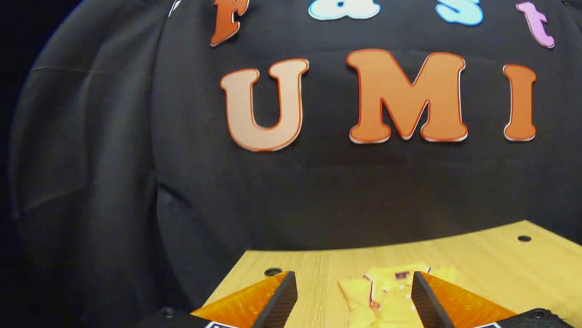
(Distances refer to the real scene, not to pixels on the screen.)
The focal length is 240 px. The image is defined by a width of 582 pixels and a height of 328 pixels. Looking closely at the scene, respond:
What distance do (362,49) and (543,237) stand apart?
0.951 meters

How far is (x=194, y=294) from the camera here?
84.4cm

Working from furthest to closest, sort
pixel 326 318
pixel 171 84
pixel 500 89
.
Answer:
pixel 171 84 > pixel 500 89 > pixel 326 318

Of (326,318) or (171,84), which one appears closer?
(326,318)

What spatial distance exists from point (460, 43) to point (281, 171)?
2.656 feet

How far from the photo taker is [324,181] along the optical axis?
73.3 cm

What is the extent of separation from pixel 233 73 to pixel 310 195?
1.791 ft

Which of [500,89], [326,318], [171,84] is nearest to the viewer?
[326,318]

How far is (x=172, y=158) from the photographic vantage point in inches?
32.99

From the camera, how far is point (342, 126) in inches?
27.40

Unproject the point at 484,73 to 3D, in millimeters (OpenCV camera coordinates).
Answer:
(641, -382, 544)

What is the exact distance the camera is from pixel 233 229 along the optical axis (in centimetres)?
82.5

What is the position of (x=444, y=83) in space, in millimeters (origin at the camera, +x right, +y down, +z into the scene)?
(474, -310, 589)

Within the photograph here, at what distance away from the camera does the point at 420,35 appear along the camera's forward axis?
582 millimetres

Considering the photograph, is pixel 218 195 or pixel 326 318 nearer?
pixel 326 318

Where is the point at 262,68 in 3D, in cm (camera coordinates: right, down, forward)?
(-11.1, -35.6, 72.4)

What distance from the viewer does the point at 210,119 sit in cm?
79.4

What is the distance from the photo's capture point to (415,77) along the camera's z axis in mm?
616

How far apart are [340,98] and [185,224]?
2.600 ft

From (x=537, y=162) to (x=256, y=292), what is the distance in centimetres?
107.6

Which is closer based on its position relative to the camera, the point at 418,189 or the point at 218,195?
the point at 418,189

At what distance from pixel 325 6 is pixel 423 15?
0.350 meters

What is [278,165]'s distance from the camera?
0.755 m
